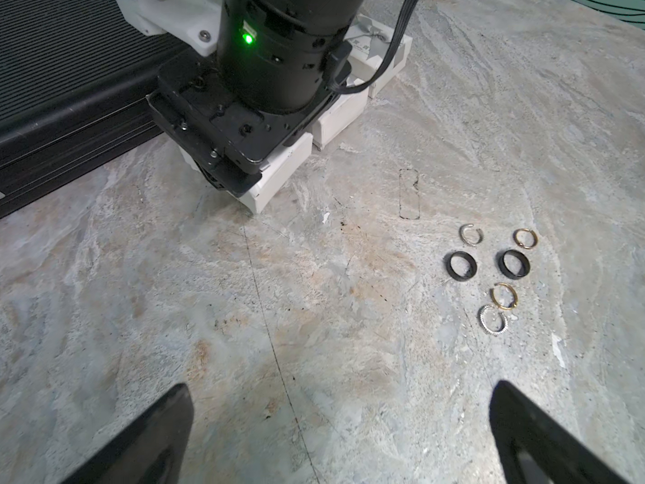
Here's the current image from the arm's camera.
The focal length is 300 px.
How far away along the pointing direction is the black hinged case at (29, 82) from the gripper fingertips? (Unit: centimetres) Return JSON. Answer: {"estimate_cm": 21.2}
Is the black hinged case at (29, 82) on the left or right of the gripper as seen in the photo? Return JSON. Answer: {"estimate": "left"}
